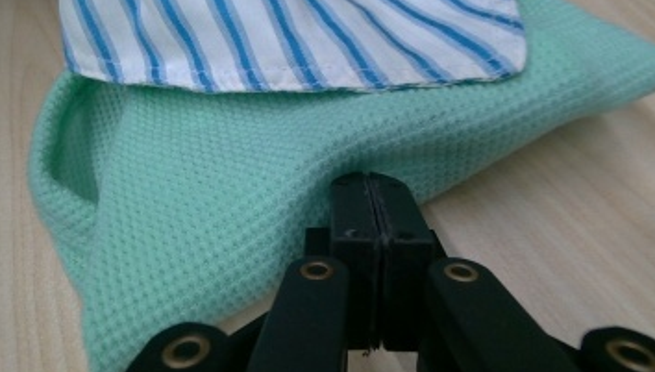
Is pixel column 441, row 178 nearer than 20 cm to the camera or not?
Yes.

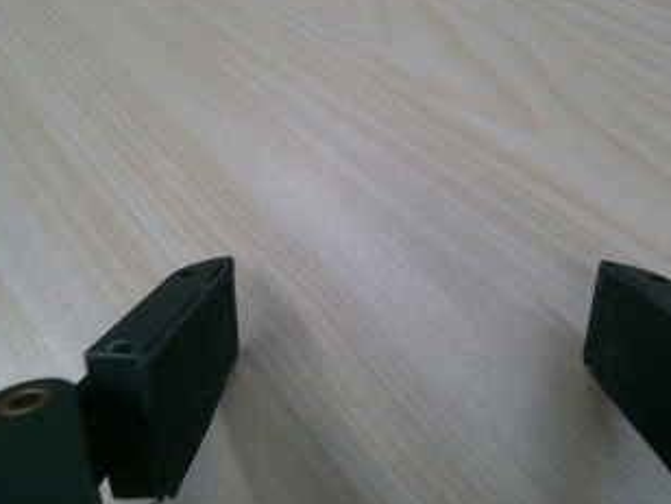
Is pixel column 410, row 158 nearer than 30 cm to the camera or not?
Yes.

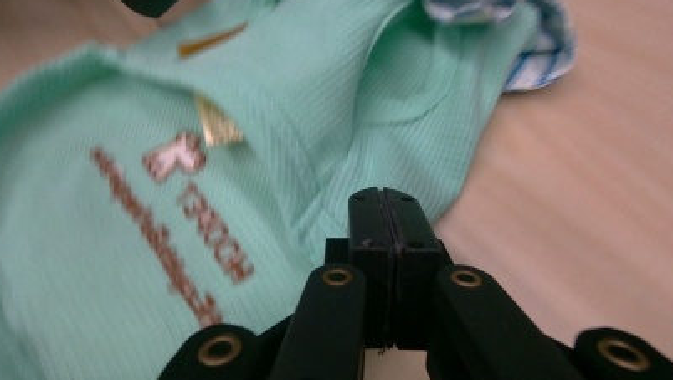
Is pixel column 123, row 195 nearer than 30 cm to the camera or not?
Yes.

